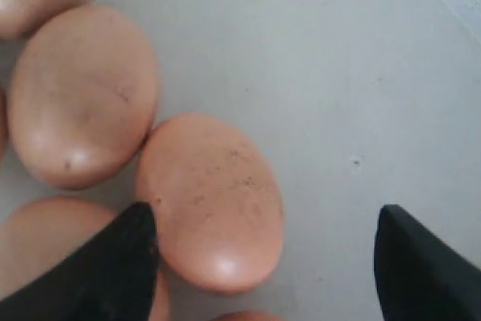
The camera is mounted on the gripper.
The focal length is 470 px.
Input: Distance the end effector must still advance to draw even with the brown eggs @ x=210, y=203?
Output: That'd be 0.7 centimeters.
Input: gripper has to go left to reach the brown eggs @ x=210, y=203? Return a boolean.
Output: true
